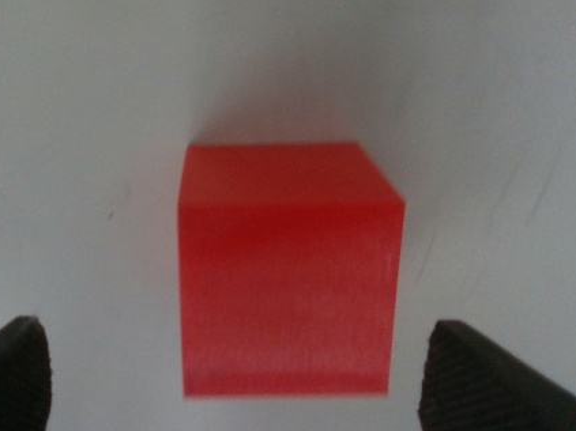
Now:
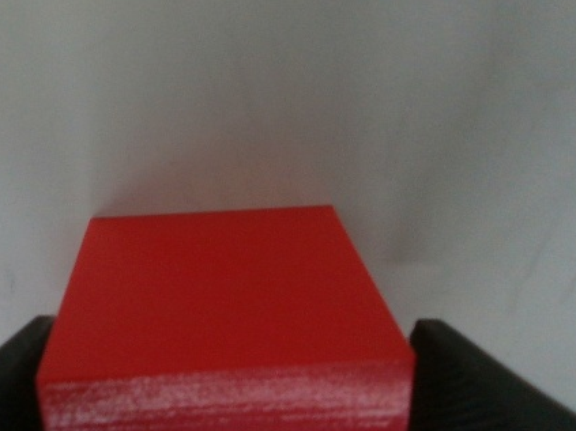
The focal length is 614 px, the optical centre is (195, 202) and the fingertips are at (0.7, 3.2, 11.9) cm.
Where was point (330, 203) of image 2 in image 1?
[356, 140]
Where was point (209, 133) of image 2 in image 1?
[273, 87]
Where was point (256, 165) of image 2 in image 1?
[305, 111]
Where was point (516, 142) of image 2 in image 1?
[490, 98]
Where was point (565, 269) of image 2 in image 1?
[528, 197]
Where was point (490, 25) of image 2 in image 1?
[472, 14]
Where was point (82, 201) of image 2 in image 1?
[182, 133]
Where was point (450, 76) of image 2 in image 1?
[443, 50]
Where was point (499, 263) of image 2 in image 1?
[478, 190]
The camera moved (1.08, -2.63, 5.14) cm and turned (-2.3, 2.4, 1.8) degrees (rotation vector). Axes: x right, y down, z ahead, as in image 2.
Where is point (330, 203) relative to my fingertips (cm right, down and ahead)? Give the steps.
Match in image 1: (356, 140)
Lens distortion: small
Without the rotation = (356, 140) rotated by (2.3, -2.4, -1.8) degrees = (327, 111)
Parallax in y = 111 - 203 = -92 px
Pixels from centre = 111 - 202 = -91 px
Depth = (focal length · move down - pixels from centre · move ahead) / parallax = (614 · (-2.63) - (-91) · 5.14) / (-92) = (-1614.82 - (-467.74)) / (-92) = -1147.08 / (-92) = 12.5 cm
Right of the camera = (x - centre x) · depth / focal length = (330 - 195) · 12.5 / 614 = 2.7 cm
Down from the camera = (y - centre y) · depth / focal length = (203 - 202) · 12.5 / 614 = 0.0 cm
From the fingertips = (right, down, depth) - fingertips = (2.7, 0.0, 12.5) - (0.7, 3.2, 11.9) = (2.0, -3.2, 0.6) cm
Between the fingers? no
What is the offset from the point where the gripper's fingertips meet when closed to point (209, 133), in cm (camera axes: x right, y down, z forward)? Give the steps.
Match in image 1: (273, 87)
Lens distortion: small
Without the rotation = (273, 87) rotated by (2.3, -2.4, -1.8) degrees = (243, 60)
Parallax in y = 60 - 133 = -73 px
Pixels from centre = 60 - 202 = -142 px
Depth = (focal length · move down - pixels from centre · move ahead) / parallax = (614 · (-2.63) - (-142) · 5.14) / (-73) = (-1614.82 - (-729.88)) / (-73) = -884.94 / (-73) = 12.1 cm
Right of the camera = (x - centre x) · depth / focal length = (209 - 195) · 12.1 / 614 = 0.3 cm
Down from the camera = (y - centre y) · depth / focal length = (133 - 202) · 12.1 / 614 = -1.4 cm
From the fingertips = (right, down, depth) - fingertips = (0.3, -1.4, 12.1) - (0.7, 3.2, 11.9) = (-0.4, -4.6, 0.2) cm
Between the fingers? no
